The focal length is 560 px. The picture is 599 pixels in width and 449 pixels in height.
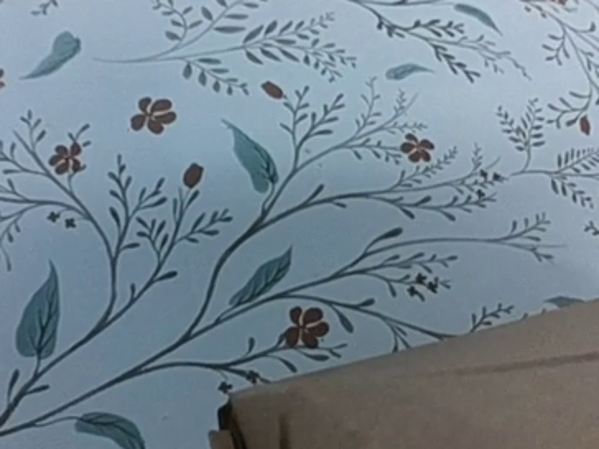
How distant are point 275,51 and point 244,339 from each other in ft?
0.391

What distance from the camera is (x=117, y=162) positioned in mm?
194

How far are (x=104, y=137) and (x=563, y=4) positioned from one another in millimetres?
264

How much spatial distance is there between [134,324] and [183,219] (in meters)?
0.040

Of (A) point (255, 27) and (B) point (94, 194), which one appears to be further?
(A) point (255, 27)

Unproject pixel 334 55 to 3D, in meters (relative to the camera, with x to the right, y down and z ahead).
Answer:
(0.015, -0.073, 0.233)

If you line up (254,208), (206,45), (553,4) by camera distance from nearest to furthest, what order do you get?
(254,208)
(206,45)
(553,4)

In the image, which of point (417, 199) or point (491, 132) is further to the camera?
point (491, 132)

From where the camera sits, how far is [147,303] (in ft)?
0.584

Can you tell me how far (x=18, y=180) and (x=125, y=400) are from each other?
8.6 centimetres

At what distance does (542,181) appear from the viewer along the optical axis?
0.235 m

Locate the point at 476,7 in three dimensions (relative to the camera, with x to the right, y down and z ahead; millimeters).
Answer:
(91, -114, 268)

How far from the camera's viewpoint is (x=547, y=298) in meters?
0.213

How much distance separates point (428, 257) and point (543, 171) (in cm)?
7.8

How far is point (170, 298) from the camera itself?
0.180m

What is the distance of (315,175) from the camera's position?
209 mm

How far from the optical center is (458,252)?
0.211m

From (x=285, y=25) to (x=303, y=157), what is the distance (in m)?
0.065

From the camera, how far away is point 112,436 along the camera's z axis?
0.525 feet

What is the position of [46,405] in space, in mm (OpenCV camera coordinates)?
(-80, 56, 159)

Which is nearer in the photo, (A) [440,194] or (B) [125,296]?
(B) [125,296]

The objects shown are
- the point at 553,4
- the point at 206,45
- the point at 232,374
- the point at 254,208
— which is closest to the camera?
the point at 232,374

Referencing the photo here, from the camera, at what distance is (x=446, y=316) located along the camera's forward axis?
20.0cm
